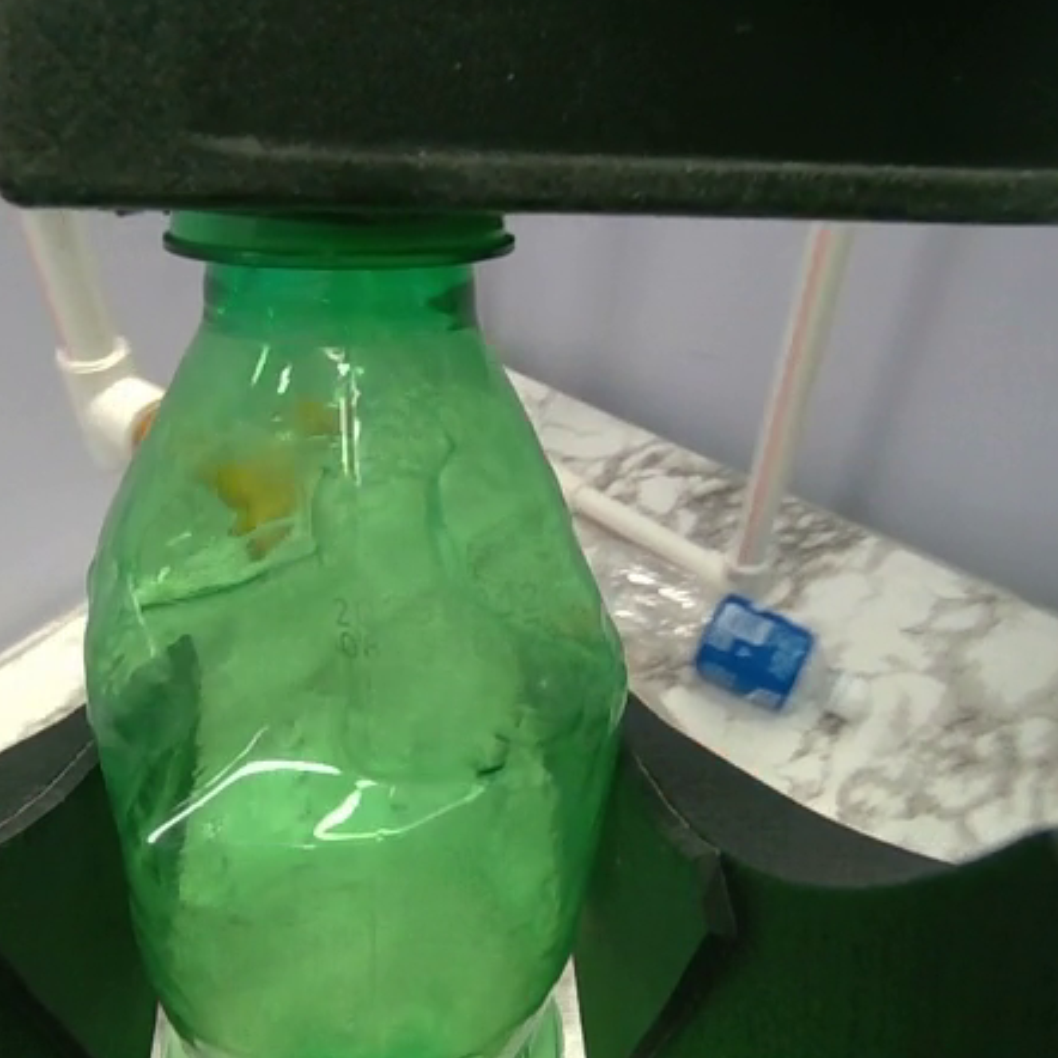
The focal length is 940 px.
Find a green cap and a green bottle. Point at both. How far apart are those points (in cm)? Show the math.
Green cap: at (230, 238), depth ≈ 7.9 cm
Green bottle: at (353, 657), depth ≈ 8.3 cm
Difference in the image plane ≈ 3.7 cm
Depth difference = 8.3 − 7.9 = 0.4 cm
Straight-line distance = √(difference in the image plane² + depth difference²) = √(3.7² + 0.4²) = 3.7 cm
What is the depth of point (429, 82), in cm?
6.4
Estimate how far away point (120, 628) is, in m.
0.090
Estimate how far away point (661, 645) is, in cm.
72.6
